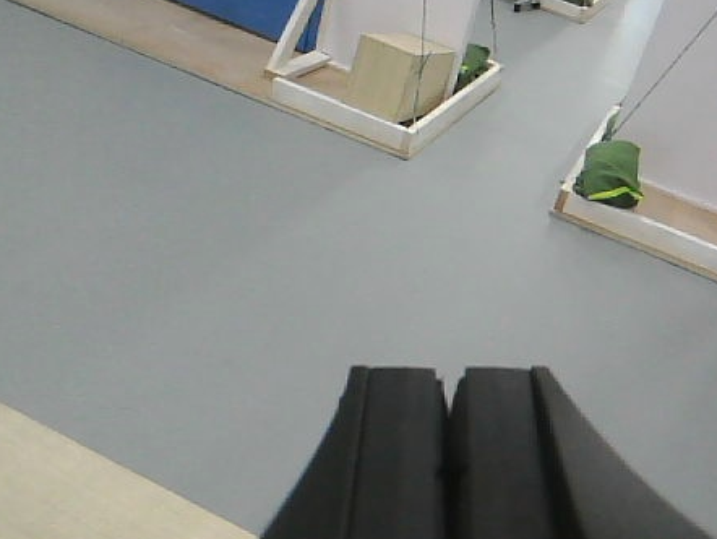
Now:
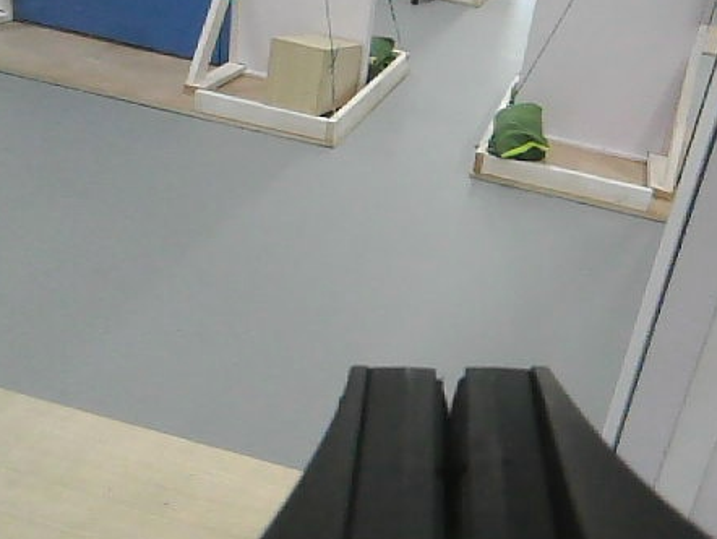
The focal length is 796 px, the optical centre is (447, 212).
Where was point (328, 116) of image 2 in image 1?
[407, 124]
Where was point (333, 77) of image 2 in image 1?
[419, 83]
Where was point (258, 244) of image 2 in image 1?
[309, 262]
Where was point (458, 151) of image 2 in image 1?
[540, 183]
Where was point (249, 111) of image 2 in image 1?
[325, 107]
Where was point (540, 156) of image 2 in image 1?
[632, 204]
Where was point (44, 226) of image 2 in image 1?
[86, 208]
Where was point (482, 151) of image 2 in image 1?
[567, 189]
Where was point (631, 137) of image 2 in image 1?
out of view
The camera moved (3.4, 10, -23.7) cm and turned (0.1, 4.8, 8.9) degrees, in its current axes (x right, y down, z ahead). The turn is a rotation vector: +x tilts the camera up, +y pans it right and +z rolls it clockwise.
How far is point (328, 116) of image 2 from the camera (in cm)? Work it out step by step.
Match in image 1: (407, 124)
Lens distortion: small
Corrected for the turn = (407, 124) rotated by (-0.1, -4.8, -8.9) degrees = (327, 137)
Shift in y = 137 - 116 = 21 px
Pixels from centre = 137 - 212 = -75 px
Depth = (focal length * move down - pixels from centre * move ahead) / shift = (796 * 10 - (-75) * (-23.7)) / 21 = (7960 - 1777.5) / 21 = 6182.5 / 21 = 294.4 cm
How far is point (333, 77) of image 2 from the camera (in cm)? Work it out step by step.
Match in image 1: (419, 83)
Lens distortion: small
Corrected for the turn = (419, 83) rotated by (-0.1, -4.8, -8.9) degrees = (332, 95)
Shift in y = 95 - 77 = 18 px
Pixels from centre = 95 - 212 = -117 px
Depth = (focal length * move down - pixels from centre * move ahead) / shift = (796 * 10 - (-117) * (-23.7)) / 18 = (7960 - 2772.9) / 18 = 5187.1 / 18 = 288.2 cm
